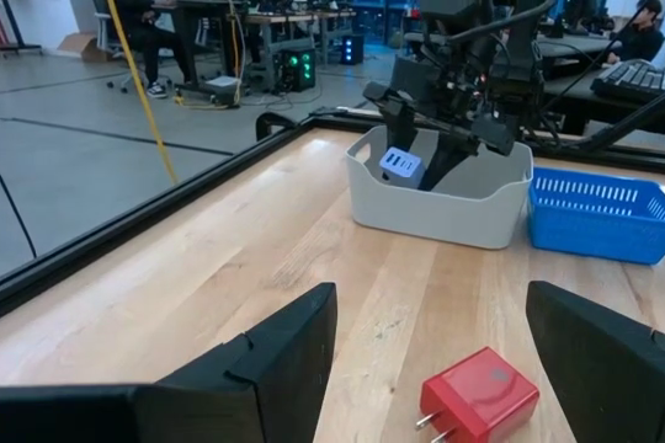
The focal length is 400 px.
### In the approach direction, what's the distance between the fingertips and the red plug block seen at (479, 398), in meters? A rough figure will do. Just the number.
0.08

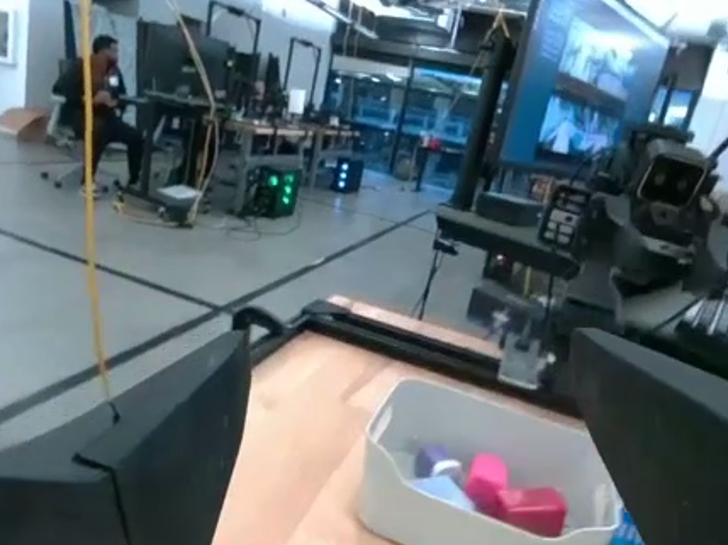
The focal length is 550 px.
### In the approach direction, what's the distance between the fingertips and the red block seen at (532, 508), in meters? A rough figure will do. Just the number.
0.24

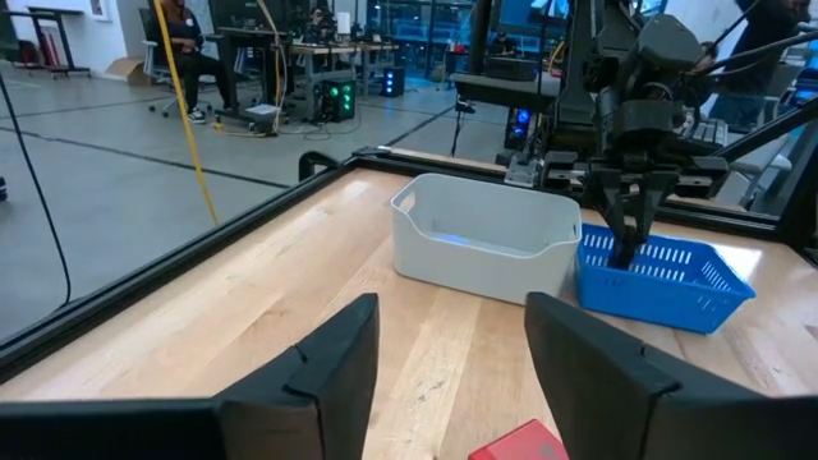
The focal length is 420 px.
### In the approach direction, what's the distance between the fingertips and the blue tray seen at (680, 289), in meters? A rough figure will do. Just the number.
0.25

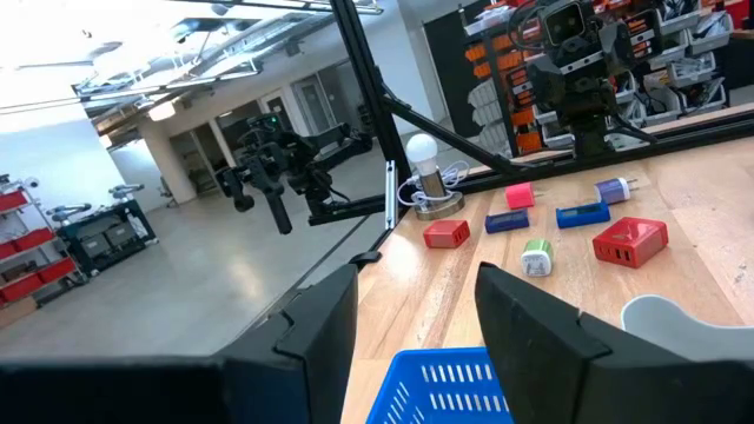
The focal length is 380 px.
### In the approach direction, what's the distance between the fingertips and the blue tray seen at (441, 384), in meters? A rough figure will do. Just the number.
0.13

